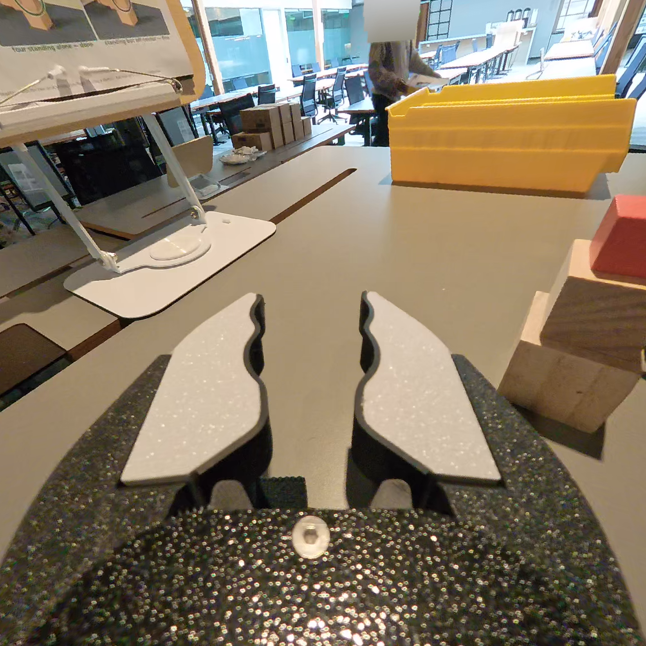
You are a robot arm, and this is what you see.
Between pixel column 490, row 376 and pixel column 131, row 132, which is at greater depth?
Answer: pixel column 131, row 132
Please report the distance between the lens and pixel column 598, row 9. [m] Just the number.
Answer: 5.012
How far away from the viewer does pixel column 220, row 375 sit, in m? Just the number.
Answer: 0.085
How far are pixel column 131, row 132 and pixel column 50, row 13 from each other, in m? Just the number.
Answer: 3.520
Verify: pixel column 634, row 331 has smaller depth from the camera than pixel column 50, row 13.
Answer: yep
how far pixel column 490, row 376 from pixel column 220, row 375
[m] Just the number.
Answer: 0.193
